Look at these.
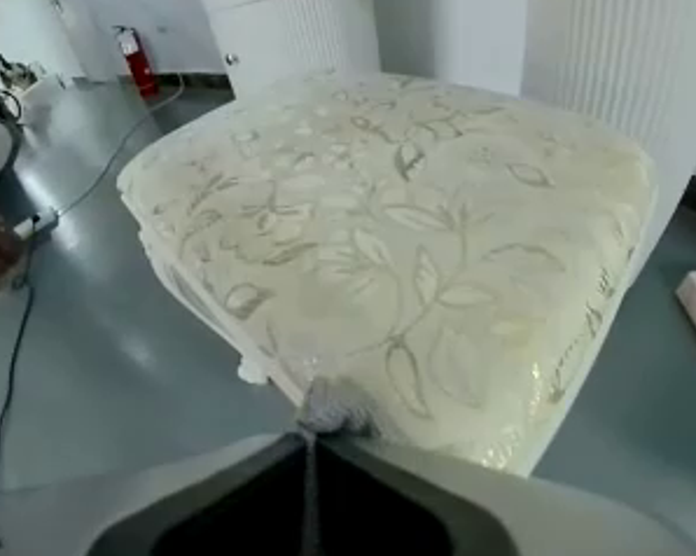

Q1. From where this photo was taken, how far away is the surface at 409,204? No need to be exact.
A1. 15 centimetres

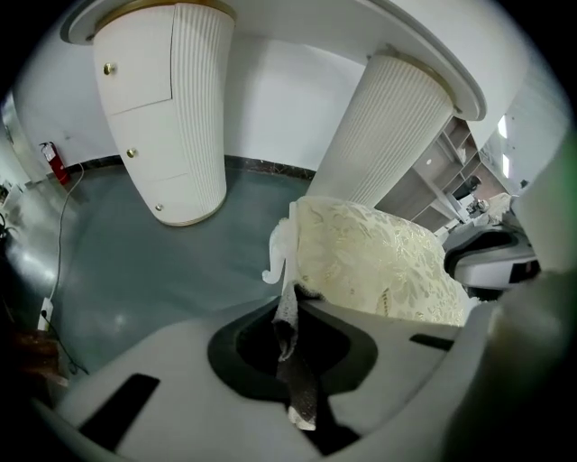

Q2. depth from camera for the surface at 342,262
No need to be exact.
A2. 13 centimetres

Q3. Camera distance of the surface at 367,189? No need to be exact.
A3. 41 centimetres

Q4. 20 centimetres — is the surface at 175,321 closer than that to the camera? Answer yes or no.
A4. no

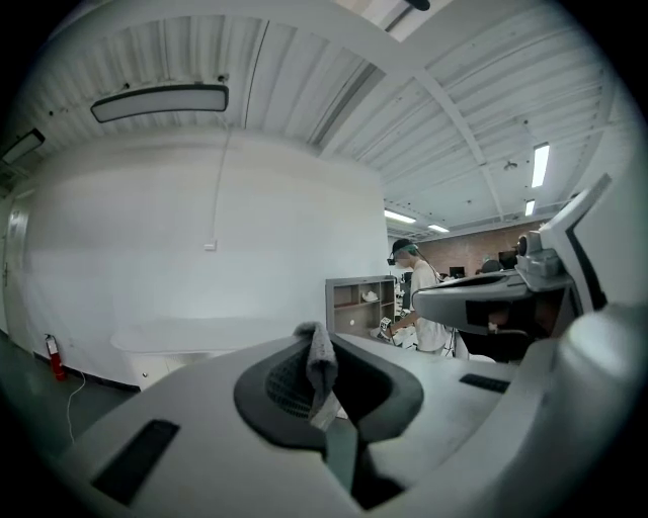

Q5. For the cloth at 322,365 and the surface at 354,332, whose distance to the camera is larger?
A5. the surface at 354,332

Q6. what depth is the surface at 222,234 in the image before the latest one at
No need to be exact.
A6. 56 centimetres

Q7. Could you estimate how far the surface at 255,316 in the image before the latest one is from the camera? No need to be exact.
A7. 7 centimetres

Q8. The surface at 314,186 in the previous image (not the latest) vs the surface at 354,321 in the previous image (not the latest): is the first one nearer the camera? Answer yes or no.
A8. no

